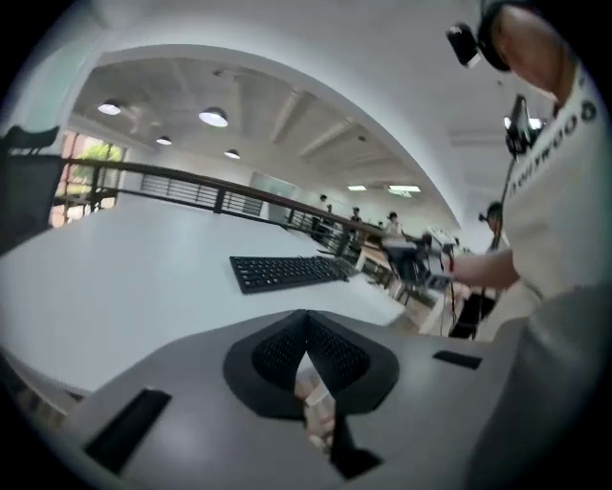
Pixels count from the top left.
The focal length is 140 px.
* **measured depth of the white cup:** white cup not visible
